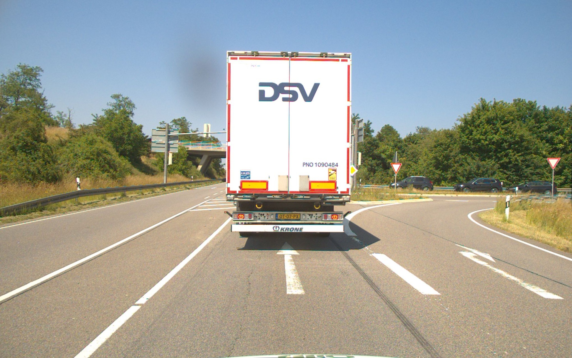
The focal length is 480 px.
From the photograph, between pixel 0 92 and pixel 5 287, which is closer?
pixel 5 287

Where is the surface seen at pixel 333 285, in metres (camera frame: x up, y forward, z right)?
(-1.49, 6.90, 0.61)

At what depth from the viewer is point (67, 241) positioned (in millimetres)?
11144

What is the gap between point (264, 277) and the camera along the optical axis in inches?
293

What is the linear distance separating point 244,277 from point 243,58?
175 inches

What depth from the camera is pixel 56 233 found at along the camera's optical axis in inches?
496

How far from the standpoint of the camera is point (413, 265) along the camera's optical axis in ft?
28.2

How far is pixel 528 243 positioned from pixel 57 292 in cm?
1093

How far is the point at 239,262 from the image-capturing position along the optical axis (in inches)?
343

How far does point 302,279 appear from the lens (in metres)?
7.30

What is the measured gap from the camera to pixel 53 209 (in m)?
18.7

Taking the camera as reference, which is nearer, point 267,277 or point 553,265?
point 267,277

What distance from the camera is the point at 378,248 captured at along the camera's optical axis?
10.4 m

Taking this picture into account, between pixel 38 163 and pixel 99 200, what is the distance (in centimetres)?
663

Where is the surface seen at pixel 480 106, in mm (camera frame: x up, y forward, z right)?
(8001, 58345, 23017)

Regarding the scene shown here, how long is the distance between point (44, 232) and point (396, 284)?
397 inches

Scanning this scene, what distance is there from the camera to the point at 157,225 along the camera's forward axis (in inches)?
584

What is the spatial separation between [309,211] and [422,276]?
16.7 feet

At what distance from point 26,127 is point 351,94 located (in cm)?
3356

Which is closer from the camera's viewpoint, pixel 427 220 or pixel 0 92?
pixel 427 220

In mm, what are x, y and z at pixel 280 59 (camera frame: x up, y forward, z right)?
(2258, 9770, -201)

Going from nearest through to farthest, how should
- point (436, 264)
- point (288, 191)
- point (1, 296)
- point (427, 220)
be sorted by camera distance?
point (1, 296), point (436, 264), point (288, 191), point (427, 220)

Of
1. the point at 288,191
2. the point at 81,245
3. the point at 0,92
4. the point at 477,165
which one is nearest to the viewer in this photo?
the point at 288,191
